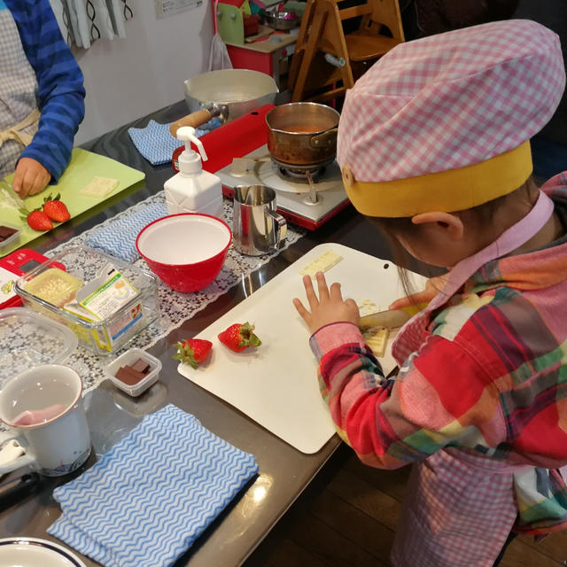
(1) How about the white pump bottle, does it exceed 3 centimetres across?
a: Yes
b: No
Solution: a
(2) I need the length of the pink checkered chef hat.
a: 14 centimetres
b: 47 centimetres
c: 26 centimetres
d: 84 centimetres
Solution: c
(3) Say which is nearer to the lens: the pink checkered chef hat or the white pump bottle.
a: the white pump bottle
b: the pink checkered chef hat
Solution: b
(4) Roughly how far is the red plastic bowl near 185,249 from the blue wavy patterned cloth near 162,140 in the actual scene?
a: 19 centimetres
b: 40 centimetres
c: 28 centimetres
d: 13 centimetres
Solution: b
